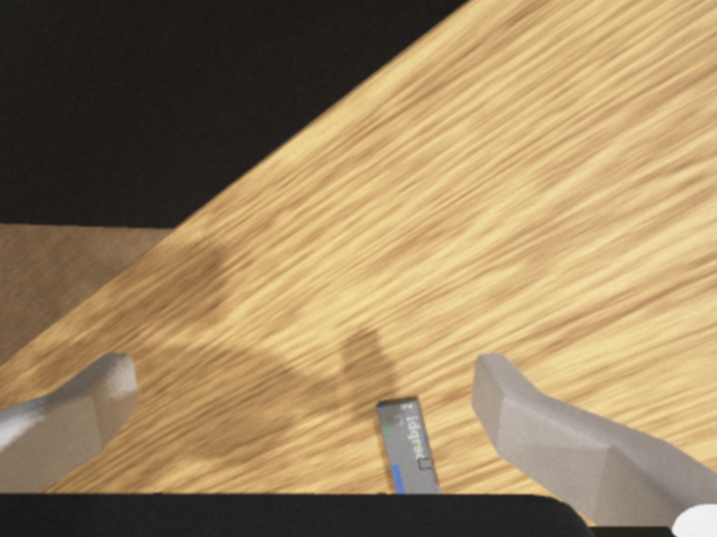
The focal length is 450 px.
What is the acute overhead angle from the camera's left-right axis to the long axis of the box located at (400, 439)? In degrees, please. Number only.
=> 76
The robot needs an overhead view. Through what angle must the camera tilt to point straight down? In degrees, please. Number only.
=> 17
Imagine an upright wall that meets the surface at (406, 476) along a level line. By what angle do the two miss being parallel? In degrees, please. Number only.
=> 90
